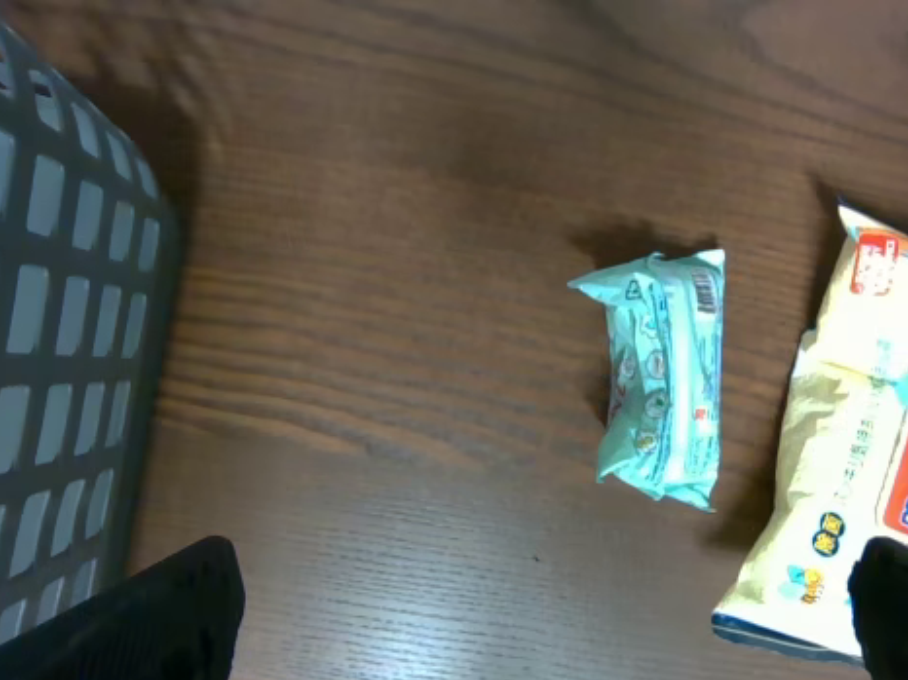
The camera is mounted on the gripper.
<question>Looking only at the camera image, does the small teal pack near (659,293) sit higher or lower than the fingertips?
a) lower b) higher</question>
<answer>b) higher</answer>
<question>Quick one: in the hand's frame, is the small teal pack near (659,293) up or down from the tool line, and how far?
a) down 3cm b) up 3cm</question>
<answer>a) down 3cm</answer>
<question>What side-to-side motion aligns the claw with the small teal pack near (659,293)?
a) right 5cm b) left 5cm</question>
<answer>a) right 5cm</answer>
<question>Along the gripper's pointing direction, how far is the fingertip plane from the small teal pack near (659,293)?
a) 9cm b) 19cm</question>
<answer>b) 19cm</answer>
